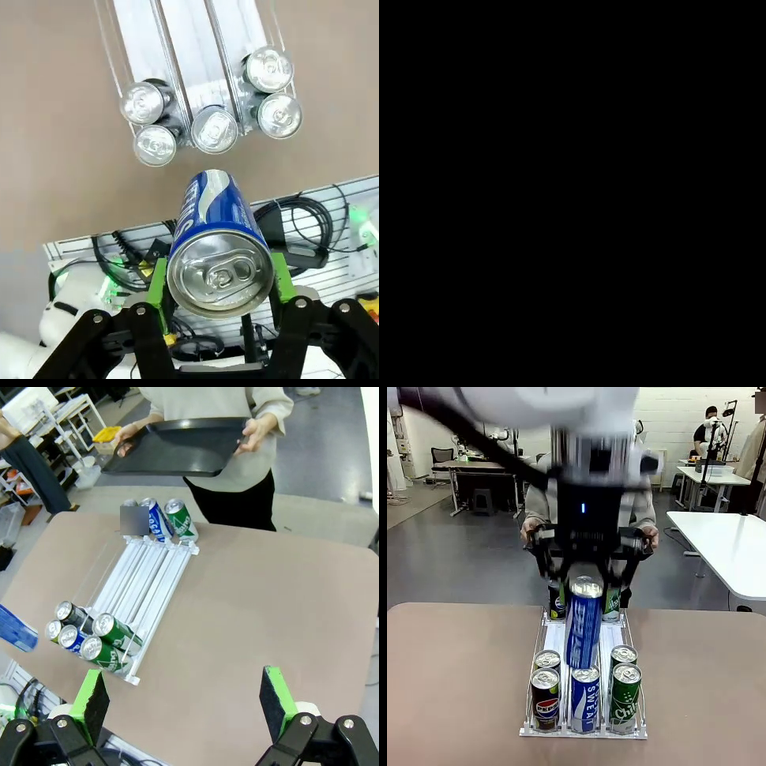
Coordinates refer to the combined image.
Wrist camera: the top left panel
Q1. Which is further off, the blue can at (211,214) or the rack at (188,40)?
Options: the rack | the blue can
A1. the rack

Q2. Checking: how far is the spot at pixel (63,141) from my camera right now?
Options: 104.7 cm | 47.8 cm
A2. 47.8 cm

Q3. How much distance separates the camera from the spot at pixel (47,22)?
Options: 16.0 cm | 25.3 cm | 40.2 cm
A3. 40.2 cm

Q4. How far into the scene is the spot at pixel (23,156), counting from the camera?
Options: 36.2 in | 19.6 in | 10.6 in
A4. 19.6 in

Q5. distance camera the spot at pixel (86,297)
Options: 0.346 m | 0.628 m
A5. 0.628 m

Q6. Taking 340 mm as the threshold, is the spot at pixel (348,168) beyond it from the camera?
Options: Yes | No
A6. Yes

